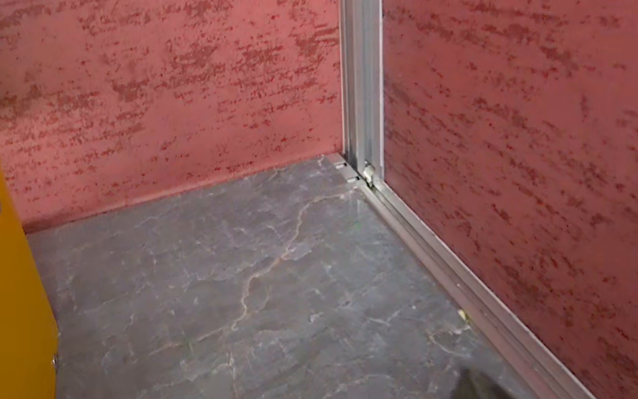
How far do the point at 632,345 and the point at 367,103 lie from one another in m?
0.293

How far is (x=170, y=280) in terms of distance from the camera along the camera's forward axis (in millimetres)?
425

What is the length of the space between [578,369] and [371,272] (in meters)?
0.144

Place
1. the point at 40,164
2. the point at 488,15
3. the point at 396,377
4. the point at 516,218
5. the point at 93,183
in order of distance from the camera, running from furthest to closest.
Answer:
the point at 93,183 > the point at 40,164 > the point at 516,218 > the point at 488,15 > the point at 396,377

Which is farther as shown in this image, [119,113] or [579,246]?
[119,113]

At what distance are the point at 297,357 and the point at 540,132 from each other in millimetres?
216

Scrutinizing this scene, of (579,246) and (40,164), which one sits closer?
(579,246)

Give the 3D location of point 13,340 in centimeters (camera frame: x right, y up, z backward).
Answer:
(-17.8, -7.8, -27.3)

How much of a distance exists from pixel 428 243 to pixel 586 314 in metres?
0.152

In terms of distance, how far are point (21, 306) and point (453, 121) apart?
1.202 feet

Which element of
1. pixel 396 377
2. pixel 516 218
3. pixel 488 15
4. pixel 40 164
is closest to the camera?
pixel 396 377

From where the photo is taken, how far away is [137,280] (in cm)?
42.7

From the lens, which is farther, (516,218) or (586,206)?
(516,218)

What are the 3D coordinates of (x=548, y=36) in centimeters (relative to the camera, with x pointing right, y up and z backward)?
(13.7, 9.8, -34.6)

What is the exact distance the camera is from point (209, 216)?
1.627 feet

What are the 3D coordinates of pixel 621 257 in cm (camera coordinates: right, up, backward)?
(16.9, -2.7, -35.4)

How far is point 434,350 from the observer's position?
1.237ft

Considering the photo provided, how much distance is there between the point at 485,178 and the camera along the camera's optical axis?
447 mm

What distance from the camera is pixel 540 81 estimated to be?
1.188 feet

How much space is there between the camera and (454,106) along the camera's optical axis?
455 millimetres

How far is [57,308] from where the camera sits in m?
0.399

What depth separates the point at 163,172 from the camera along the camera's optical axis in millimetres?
537

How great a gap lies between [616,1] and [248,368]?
299 mm
